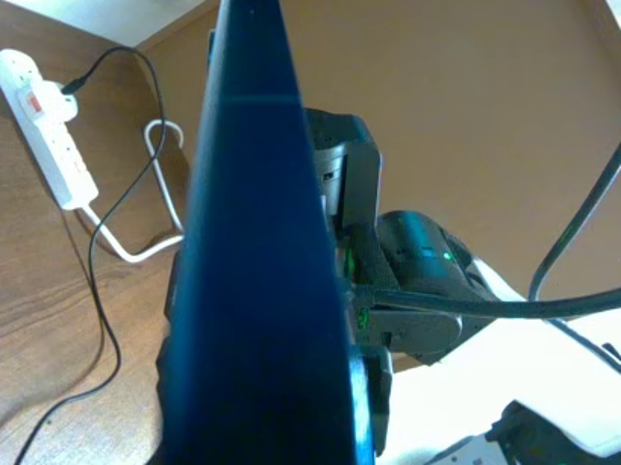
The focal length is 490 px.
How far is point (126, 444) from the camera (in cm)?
52.4
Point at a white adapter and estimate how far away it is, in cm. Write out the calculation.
Pixel: (44, 108)
Edges: (17, 51), (89, 201)
Size in the image = √((89 − 17)² + (201 − 51)²) = 166 px
Actual size ≈ 20.6 cm
Depth = focal length × actual size / size in the image = 490 × 20.6 / 166 = 60.8 cm
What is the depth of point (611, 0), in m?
0.798
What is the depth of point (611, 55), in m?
0.818
